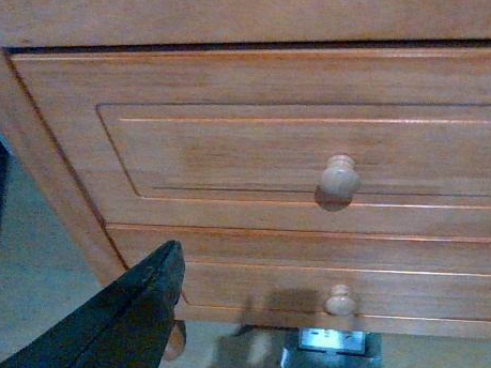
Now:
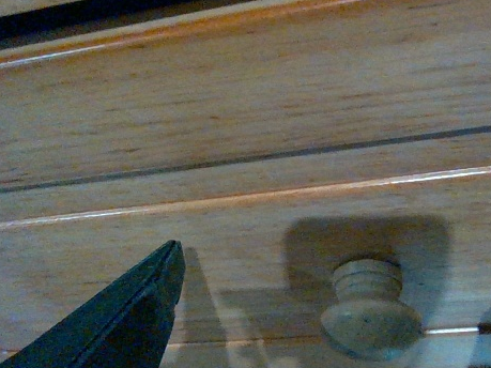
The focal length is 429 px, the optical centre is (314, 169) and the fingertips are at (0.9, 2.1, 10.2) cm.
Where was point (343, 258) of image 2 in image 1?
[332, 154]
